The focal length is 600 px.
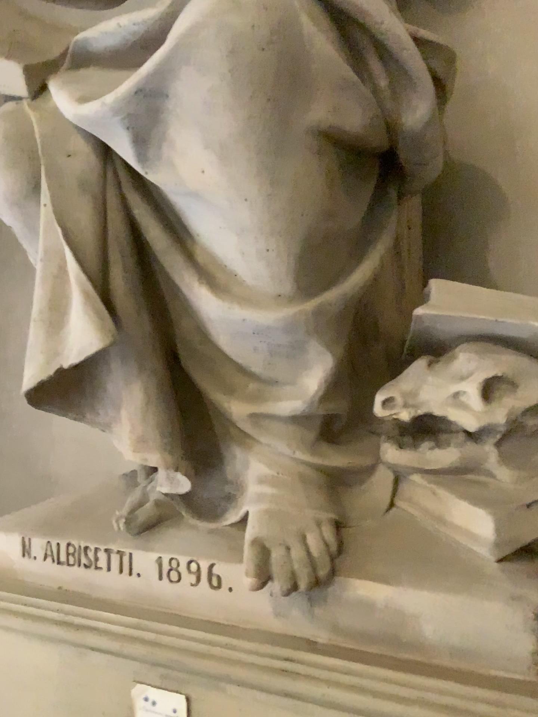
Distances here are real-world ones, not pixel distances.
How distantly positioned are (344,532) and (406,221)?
905mm

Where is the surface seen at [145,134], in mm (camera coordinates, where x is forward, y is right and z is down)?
(1111, -232, -414)

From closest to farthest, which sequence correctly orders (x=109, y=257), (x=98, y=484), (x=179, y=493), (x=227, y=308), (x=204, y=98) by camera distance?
(x=204, y=98)
(x=227, y=308)
(x=109, y=257)
(x=179, y=493)
(x=98, y=484)

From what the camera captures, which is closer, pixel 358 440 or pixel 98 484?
pixel 358 440

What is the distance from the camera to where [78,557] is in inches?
58.3

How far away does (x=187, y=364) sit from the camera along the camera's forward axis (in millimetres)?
1392

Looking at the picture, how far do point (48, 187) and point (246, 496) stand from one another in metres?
0.80

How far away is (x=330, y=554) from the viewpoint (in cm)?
119

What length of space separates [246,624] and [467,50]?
1.93m

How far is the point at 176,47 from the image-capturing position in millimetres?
1005

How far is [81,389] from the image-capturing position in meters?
1.38

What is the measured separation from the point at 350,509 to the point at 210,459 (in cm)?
36

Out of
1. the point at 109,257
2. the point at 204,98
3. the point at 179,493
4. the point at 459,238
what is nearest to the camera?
the point at 204,98

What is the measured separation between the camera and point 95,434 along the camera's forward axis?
254cm

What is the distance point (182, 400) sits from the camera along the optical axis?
4.79 feet

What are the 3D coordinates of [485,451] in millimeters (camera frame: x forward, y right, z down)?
(1233, 444, 196)

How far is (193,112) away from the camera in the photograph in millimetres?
1037

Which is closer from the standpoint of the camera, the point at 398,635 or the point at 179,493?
the point at 398,635

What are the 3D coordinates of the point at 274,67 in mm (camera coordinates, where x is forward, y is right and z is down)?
(1033, 8, -501)

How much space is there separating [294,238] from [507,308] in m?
0.46

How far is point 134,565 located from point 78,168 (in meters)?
0.91

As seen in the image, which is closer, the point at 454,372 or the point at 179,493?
the point at 454,372

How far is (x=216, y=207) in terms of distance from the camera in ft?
3.69
